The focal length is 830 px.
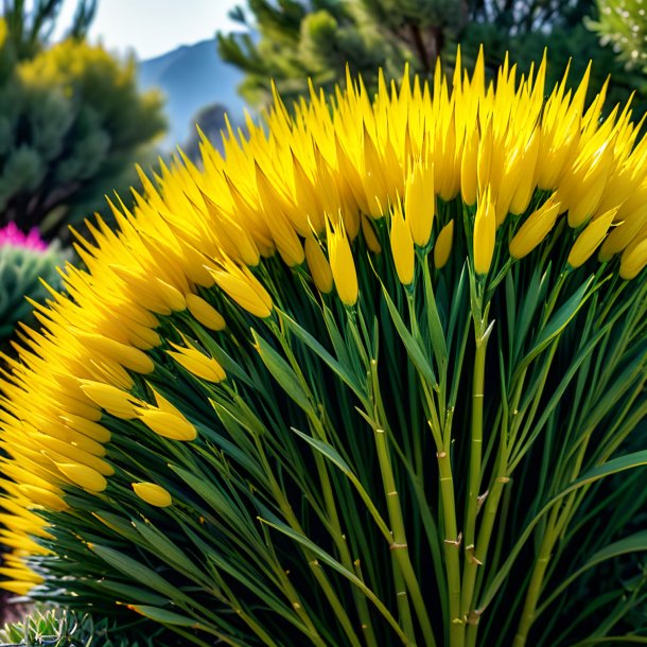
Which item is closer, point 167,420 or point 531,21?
point 167,420

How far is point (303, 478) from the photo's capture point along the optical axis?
1549 millimetres

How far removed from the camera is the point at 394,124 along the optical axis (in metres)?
1.70

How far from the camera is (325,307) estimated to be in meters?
1.42

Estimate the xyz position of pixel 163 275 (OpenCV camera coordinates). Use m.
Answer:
(-0.31, -0.09, 1.61)

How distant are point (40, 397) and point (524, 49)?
22.1ft

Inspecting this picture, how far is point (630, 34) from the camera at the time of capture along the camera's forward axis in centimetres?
414

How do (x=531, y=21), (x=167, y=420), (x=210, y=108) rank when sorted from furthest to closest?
1. (x=210, y=108)
2. (x=531, y=21)
3. (x=167, y=420)

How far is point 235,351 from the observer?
1666 mm

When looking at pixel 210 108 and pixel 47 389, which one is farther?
pixel 210 108

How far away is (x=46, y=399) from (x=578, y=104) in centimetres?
121

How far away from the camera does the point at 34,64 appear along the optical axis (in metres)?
12.3

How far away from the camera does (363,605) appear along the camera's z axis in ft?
5.22

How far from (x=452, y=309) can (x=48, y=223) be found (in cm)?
1237

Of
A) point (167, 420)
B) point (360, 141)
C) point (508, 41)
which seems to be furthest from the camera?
point (508, 41)

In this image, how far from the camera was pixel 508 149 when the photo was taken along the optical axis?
1.54m

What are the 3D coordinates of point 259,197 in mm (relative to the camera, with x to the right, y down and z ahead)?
(-125, -245, 1624)

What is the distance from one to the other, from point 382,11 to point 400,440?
346 inches

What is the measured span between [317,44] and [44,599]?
355 inches

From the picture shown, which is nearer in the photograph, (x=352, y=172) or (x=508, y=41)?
(x=352, y=172)

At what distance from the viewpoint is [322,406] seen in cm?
148

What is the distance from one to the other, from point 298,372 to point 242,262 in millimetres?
271

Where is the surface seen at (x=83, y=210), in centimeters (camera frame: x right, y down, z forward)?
(-364, -171, 1263)
